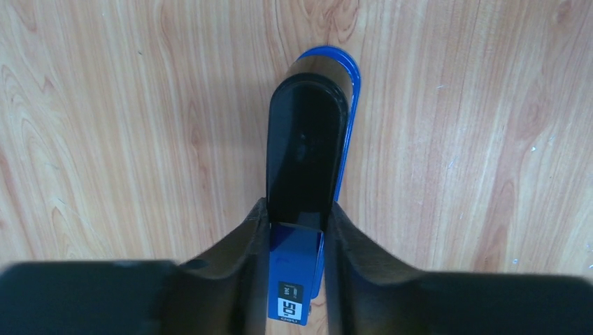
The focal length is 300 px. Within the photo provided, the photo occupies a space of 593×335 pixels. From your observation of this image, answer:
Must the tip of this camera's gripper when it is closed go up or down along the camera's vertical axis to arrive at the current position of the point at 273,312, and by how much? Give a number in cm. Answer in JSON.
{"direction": "down", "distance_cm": 6.1}

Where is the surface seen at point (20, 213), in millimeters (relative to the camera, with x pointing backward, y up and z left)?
(-217, -32, 205)

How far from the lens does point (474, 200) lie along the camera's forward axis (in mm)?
169

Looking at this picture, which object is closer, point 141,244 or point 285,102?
point 285,102

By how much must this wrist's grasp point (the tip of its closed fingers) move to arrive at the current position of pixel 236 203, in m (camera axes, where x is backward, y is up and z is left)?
(-0.040, -0.003, 0.039)

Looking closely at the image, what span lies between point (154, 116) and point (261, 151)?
67mm

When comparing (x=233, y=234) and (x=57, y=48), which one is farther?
(x=57, y=48)

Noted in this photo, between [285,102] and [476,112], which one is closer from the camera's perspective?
[285,102]

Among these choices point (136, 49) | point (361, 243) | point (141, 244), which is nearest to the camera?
point (361, 243)

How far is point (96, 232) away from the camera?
0.214m

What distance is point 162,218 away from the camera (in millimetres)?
202

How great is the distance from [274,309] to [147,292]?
0.148 m

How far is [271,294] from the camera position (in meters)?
0.157

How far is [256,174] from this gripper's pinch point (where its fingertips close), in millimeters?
43

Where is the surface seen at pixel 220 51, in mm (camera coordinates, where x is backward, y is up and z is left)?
(-160, 63, 43)

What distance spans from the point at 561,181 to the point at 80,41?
27.4 centimetres

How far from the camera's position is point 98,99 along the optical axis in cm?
17.9

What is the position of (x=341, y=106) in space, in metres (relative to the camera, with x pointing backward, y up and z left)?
(-0.096, 0.020, -0.013)

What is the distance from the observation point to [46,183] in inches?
8.06

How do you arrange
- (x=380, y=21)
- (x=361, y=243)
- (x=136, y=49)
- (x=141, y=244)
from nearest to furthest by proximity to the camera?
1. (x=361, y=243)
2. (x=380, y=21)
3. (x=136, y=49)
4. (x=141, y=244)

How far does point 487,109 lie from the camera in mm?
152

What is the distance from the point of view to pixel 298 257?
13.8cm

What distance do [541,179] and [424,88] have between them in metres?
0.081

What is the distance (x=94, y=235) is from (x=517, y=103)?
277 mm

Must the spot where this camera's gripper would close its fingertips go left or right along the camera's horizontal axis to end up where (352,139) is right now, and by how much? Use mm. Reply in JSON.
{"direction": "right", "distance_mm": 29}

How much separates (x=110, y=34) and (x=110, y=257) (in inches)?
6.07

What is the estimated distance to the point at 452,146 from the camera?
0.527 feet
